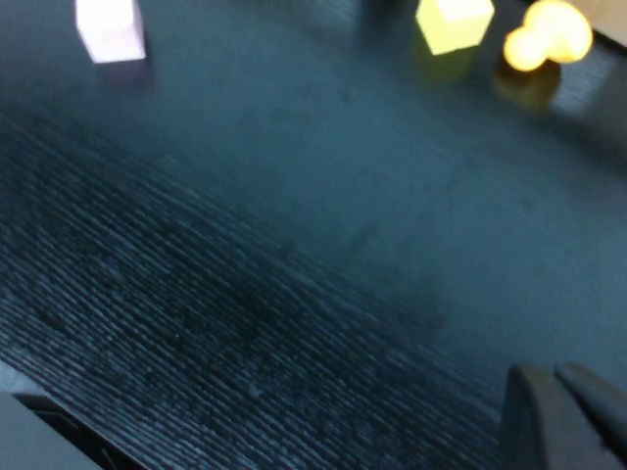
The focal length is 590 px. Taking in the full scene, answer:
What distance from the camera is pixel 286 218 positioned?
383 millimetres

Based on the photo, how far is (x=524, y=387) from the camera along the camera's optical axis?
0.347ft

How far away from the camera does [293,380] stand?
352 millimetres

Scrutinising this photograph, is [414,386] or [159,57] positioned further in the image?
[159,57]

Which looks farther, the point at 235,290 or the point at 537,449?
the point at 235,290

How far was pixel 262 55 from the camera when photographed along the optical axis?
41.9 centimetres

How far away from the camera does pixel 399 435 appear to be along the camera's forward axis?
1.134 ft

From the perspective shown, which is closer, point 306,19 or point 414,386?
point 414,386

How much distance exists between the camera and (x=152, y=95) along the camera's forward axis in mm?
403

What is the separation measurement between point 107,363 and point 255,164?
155 mm

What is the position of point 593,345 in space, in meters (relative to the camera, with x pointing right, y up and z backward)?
(0.172, -0.059, -0.367)

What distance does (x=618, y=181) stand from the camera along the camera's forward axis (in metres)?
0.404

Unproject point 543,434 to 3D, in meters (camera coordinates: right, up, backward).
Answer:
(0.035, -0.028, -0.091)

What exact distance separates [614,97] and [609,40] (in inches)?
1.97

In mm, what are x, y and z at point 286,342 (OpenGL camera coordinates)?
(-15, -57, -359)

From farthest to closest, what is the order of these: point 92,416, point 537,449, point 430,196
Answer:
point 430,196, point 92,416, point 537,449

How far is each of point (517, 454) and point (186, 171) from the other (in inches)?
12.48

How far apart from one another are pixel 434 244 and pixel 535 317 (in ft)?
0.249

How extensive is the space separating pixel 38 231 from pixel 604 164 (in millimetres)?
372

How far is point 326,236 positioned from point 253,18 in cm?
17.2

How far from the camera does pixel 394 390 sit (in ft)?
1.159

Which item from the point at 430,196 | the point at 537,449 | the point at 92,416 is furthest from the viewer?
the point at 430,196

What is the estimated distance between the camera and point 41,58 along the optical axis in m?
0.406
